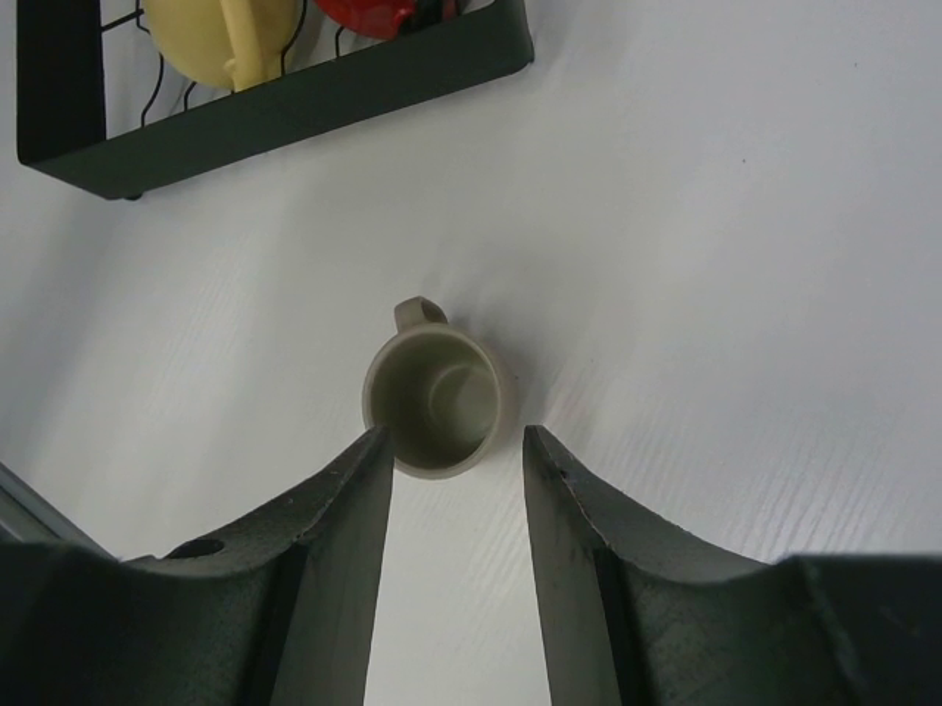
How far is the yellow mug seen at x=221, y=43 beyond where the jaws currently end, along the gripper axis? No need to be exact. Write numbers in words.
two hundred thirty-six millimetres
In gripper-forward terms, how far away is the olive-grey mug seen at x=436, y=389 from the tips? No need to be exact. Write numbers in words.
ninety-seven millimetres
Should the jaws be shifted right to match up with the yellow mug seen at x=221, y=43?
no
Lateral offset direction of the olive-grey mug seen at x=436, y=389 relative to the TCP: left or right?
left
